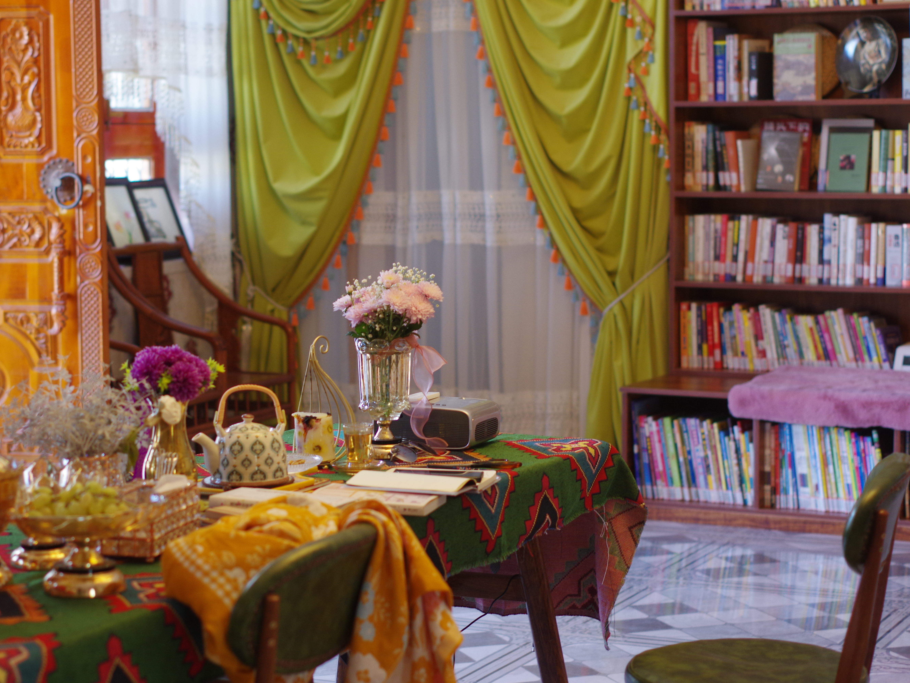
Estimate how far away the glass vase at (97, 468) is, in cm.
339.0
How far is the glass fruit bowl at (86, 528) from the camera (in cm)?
298.5
